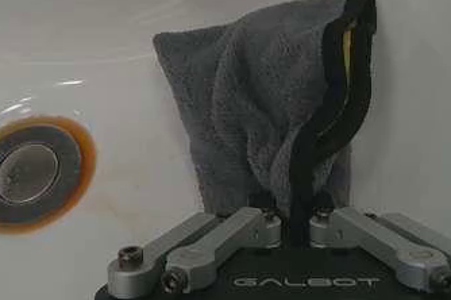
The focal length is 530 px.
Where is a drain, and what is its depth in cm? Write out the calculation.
Location: (30, 172)
Edges: (29, 120), (29, 229)
Size in pixels = 229 - 120 = 109 px
Actual size ~ 5.8 cm
Depth = focal length * actual size / size in pixels = 530 * 5.8 / 109 = 28.2 cm
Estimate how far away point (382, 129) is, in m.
0.234
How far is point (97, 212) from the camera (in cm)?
25.7
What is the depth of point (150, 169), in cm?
26.5
